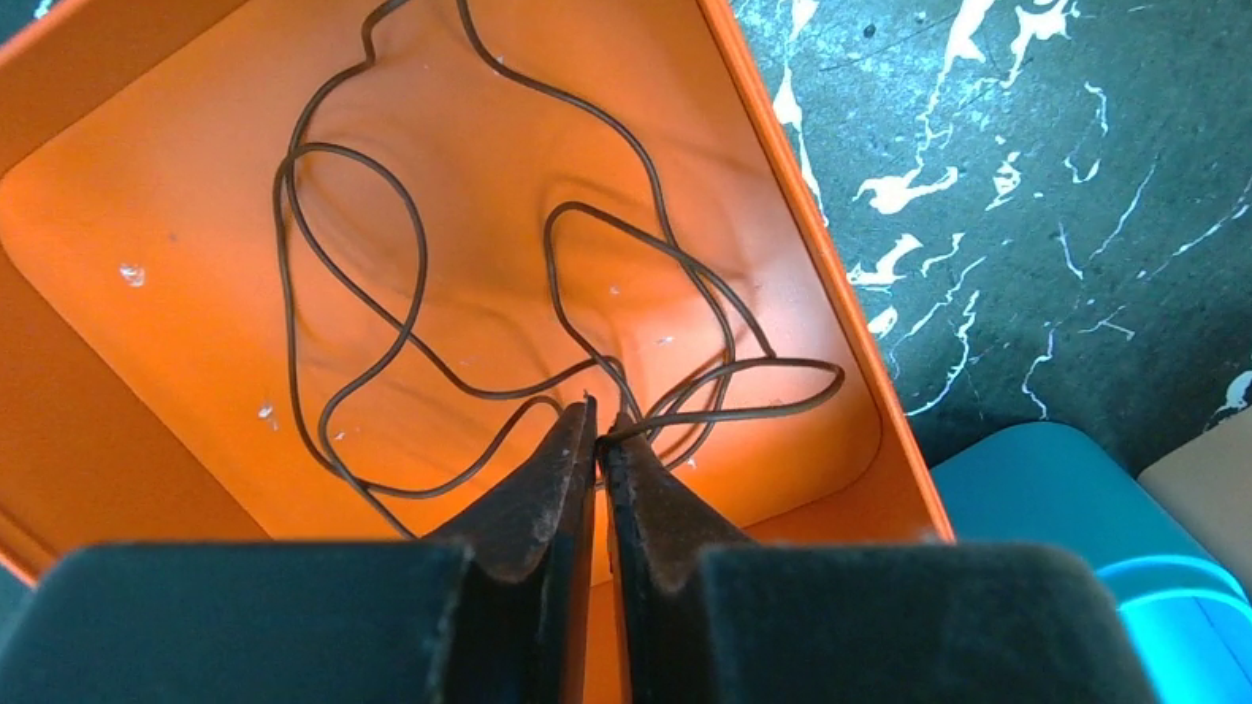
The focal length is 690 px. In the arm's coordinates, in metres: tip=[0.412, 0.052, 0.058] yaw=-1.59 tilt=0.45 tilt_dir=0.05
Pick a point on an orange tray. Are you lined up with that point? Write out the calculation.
Orange tray: pixel (124, 116)
Where the gripper would land: (604, 342)
Gap right in the picture ~ -0.114 m
Gap up in the picture ~ 0.058 m
Picture right, in the arm's axes = (cos(yaw), sin(yaw)) = (cos(-1.59), sin(-1.59)) = (-0.019, -1.000)
Picture up, in the arm's axes = (-sin(yaw), cos(yaw)) = (1.000, -0.019)
Move = gap right * picture right + gap up * picture up = -0.114 * (-0.019, -1.000) + 0.058 * (1.000, -0.019) = (0.060, 0.113) m
Goal = tip + move = (0.412, 0.052) + (0.060, 0.113) = (0.472, 0.165) m
Distance to move = sqrt(0.060**2 + 0.113**2) = 0.128 m
Lined up (within 0.02 m)? 0.128 >= 0.02, so no
